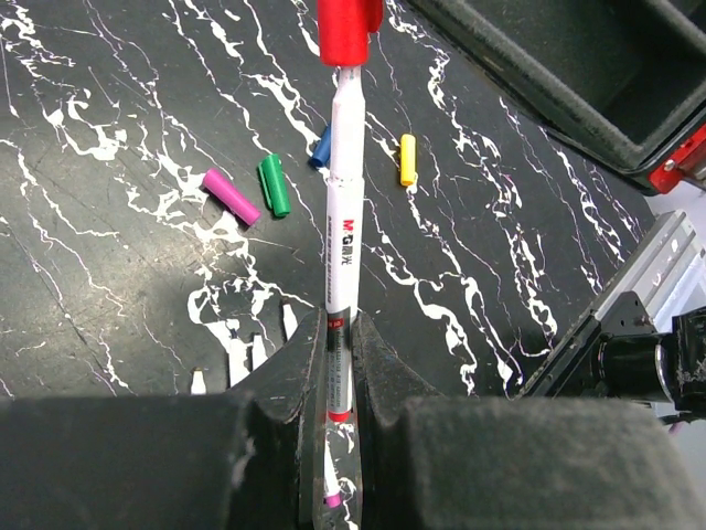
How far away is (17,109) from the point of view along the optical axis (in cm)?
23.6

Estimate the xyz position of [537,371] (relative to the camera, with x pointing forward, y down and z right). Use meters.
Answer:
(0.387, 0.093, 0.173)

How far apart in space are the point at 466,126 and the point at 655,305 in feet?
1.061

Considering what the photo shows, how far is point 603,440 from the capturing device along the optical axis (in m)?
0.032

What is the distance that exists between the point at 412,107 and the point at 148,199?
0.237 m

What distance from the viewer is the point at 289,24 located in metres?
0.337

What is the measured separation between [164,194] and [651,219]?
57.1 centimetres

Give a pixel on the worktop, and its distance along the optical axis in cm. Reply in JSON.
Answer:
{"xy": [110, 275], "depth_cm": 24.1}

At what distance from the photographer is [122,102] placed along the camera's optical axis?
26.4cm

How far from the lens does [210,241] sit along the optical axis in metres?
0.272

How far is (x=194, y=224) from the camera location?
270 millimetres

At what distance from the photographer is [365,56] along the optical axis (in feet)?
0.312

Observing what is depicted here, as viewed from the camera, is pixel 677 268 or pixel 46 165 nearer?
pixel 46 165

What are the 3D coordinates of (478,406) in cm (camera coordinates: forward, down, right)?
(3.4, 1.1, 1.0)

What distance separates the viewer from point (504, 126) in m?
0.437

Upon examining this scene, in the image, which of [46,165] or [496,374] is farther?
[496,374]

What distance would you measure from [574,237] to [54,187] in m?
0.458

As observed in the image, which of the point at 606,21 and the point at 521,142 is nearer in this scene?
the point at 606,21
